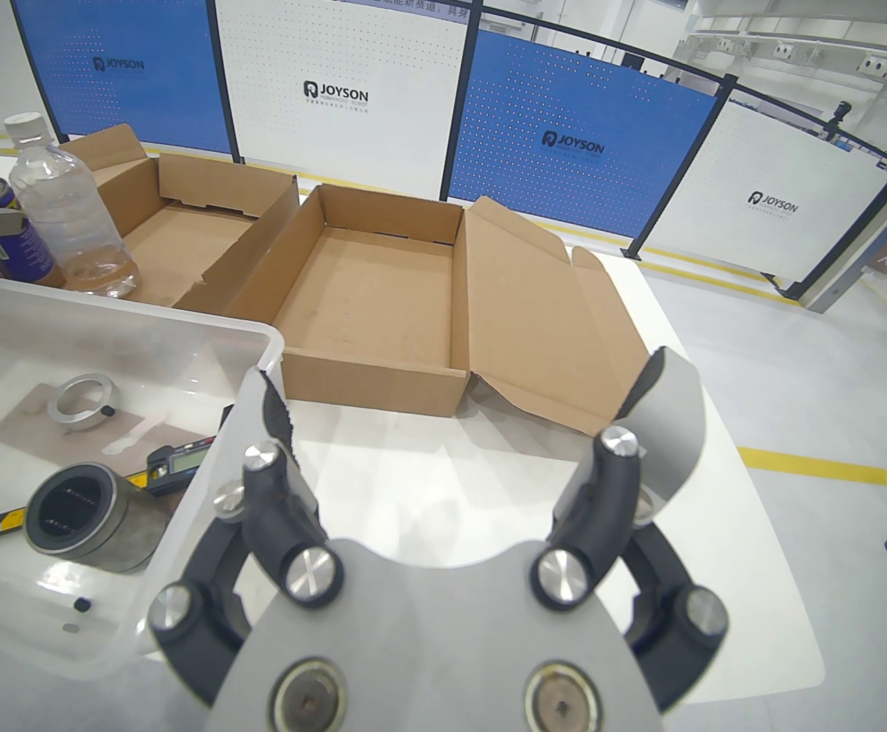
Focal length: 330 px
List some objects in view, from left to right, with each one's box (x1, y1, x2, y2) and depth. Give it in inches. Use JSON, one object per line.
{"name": "open cardboard box", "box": [62, 125, 299, 309], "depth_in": 18.3}
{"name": "open cardboard box", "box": [183, 185, 648, 435], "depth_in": 16.3}
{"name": "white partition panel", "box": [216, 0, 466, 198], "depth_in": 76.9}
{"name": "blue partition panel", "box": [449, 31, 714, 237], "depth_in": 78.4}
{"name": "white partition panel", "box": [648, 103, 887, 281], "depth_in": 79.7}

